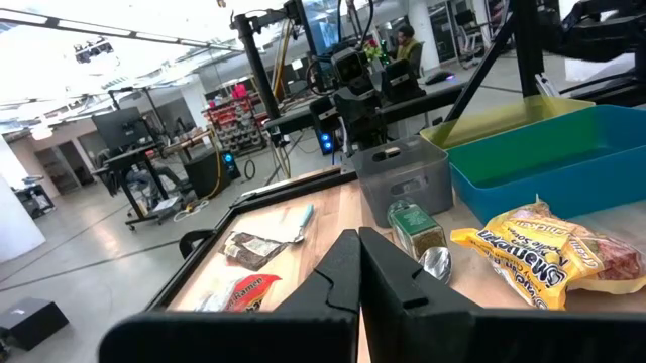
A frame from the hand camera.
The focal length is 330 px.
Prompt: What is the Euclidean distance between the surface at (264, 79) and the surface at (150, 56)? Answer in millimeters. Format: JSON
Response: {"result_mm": 4393}

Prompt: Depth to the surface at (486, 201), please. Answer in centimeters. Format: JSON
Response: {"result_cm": 39}

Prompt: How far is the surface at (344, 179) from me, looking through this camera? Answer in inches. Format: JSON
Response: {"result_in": 30}

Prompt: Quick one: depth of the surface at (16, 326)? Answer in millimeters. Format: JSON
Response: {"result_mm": 2301}

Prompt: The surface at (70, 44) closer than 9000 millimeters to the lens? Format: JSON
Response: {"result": true}

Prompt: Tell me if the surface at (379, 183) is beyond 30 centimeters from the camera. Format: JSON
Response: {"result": true}

